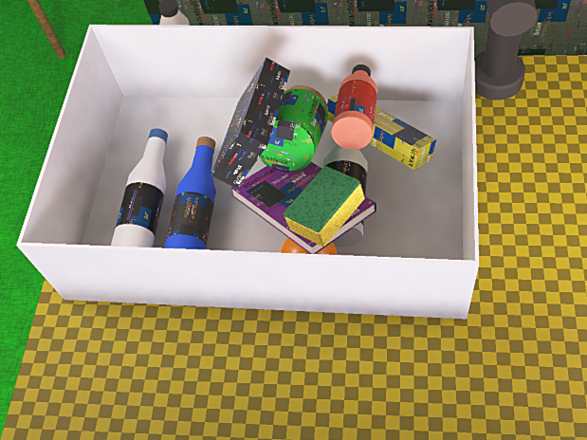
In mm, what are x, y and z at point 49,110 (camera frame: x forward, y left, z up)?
(2260, 723, 325)

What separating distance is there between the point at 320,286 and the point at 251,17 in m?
0.842

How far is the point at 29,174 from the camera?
214.4cm

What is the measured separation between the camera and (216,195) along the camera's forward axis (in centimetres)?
121.5

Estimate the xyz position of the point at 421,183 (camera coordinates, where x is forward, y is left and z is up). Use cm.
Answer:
(118.5, -20.3, 5.8)

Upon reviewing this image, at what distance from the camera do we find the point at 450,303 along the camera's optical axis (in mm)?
1025

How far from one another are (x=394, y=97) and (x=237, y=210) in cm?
33.2

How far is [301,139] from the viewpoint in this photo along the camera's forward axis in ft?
3.565

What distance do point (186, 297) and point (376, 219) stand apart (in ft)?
1.025

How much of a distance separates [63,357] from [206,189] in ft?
1.058

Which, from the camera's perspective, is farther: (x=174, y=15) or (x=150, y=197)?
(x=174, y=15)

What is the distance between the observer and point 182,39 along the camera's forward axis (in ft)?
3.955

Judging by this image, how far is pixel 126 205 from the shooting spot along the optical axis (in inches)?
45.42

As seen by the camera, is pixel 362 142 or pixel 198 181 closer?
pixel 362 142

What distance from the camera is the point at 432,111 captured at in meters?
1.255

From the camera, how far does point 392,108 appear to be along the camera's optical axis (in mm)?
1268

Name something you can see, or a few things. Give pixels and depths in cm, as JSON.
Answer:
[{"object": "box", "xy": [251, 123], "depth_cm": 98.7}, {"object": "jar", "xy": [297, 129], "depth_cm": 108.0}, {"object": "bottle", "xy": [355, 109], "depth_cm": 106.8}, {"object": "sponge", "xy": [324, 206], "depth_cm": 100.9}]

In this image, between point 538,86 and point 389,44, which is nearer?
point 389,44
